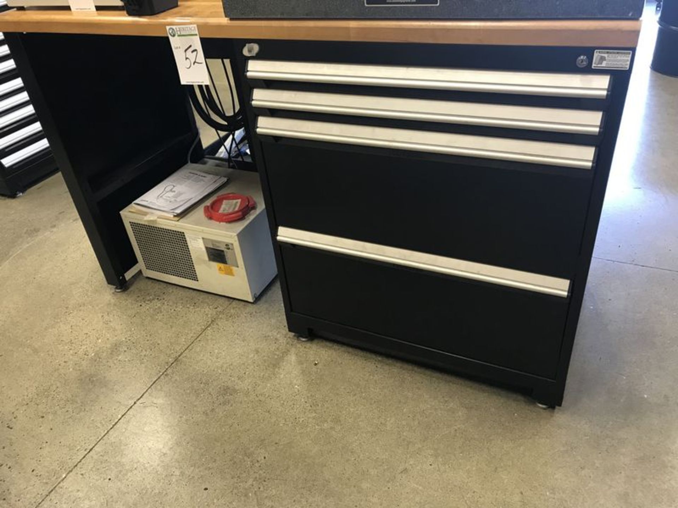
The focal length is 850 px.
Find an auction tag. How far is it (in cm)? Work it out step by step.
Location: (188, 54)
Edge pixels: (177, 25), (200, 84)
Span in the image = sqrt((200 - 177)^2 + (84 - 25)^2) = 63 px
Actual span ≈ 13.5 cm
Distance from the camera = focal length * actual span / span in the image = 850 * 13.5 / 63 = 182.1 cm
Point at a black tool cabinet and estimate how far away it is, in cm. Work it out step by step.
Location: (436, 195)
Edge pixels: (238, 67), (582, 290)
Span in the image = sqrt((582 - 238)^2 + (290 - 67)^2) = 410 px
Actual span ≈ 87.2 cm
Distance from the camera = focal length * actual span / span in the image = 850 * 87.2 / 410 = 180.8 cm
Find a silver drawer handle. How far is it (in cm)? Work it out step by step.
Location: (433, 78)
Edge pixels: (249, 67), (607, 86)
Span in the image = sqrt((607 - 249)^2 + (86 - 67)^2) = 359 px
Actual span ≈ 69.6 cm
Distance from the camera = focal length * actual span / span in the image = 850 * 69.6 / 359 = 164.8 cm
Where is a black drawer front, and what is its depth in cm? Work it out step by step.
Location: (441, 218)
Edge pixels: (268, 177), (582, 229)
Span in the image = sqrt((582 - 268)^2 + (229 - 177)^2) = 318 px
Actual span ≈ 68.2 cm
Distance from the camera = focal length * actual span / span in the image = 850 * 68.2 / 318 = 182.3 cm
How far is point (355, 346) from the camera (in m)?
2.278
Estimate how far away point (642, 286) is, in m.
2.405
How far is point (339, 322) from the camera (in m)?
2.180
